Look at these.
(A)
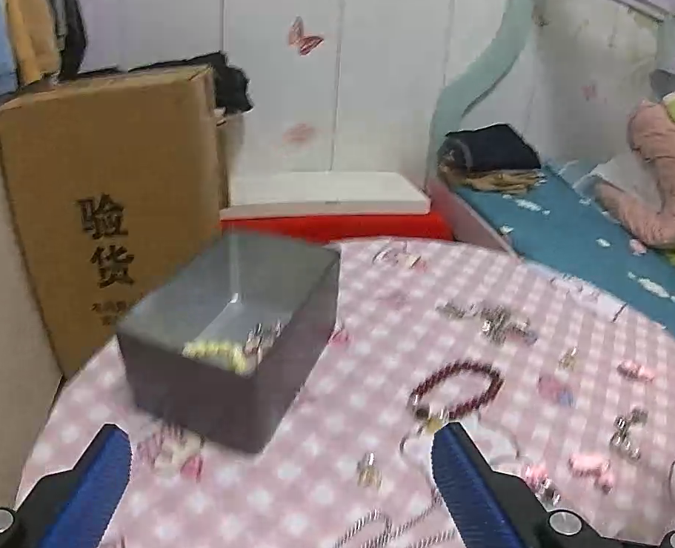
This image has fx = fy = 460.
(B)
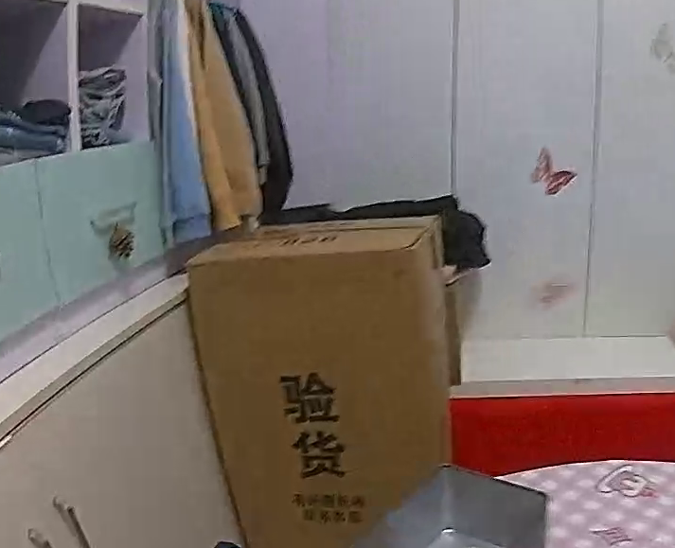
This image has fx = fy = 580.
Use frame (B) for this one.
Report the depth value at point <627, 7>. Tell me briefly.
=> 1373 millimeters from the camera.
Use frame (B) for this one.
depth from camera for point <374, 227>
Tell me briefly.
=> 1158 millimeters from the camera.
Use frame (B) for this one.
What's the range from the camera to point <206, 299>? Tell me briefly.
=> Close to 1057 millimeters.
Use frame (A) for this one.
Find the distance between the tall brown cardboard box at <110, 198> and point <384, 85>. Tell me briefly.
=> Roughly 1067 millimeters.
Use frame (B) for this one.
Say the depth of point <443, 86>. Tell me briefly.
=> 1553 millimeters or so.
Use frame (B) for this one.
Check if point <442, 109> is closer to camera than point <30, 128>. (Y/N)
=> N
